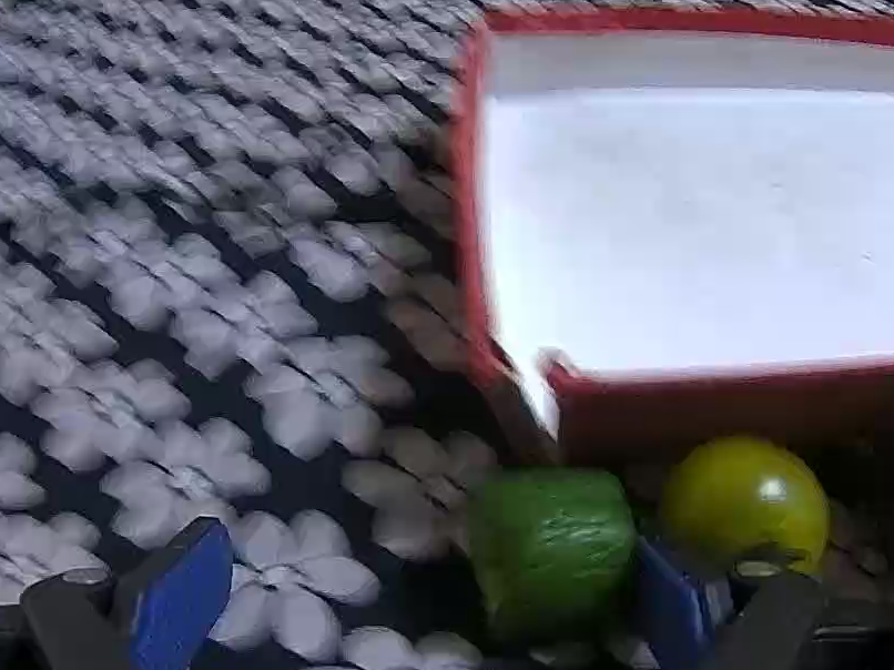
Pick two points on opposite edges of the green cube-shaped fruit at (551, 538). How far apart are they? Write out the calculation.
True span: about 3.2 cm
Edge pixels: (551, 467), (551, 645)
Span in pixels = 645 - 467 = 178 px
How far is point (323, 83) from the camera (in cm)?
34.8
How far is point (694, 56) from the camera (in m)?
0.300
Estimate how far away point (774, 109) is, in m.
0.298
